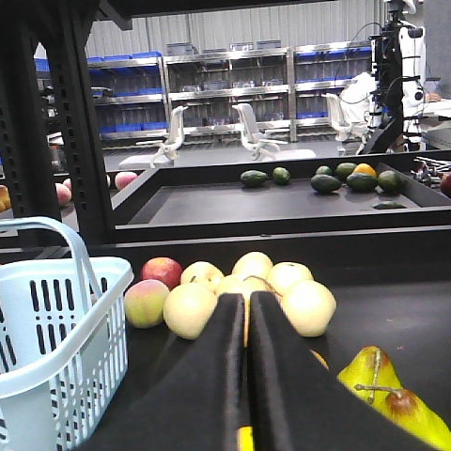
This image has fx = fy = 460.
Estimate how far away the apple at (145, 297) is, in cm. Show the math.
True size ≈ 7.5 cm
Opposite edges: (138, 327), (150, 279)
Apparent size = √((150 − 138)² + (327 − 279)²) = 49 px
Depth = focal length × true size / apparent size = 460 × 7.5 / 49 = 70.4 cm
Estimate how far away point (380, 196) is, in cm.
137.8
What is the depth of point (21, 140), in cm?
92.5
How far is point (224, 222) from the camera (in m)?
1.008
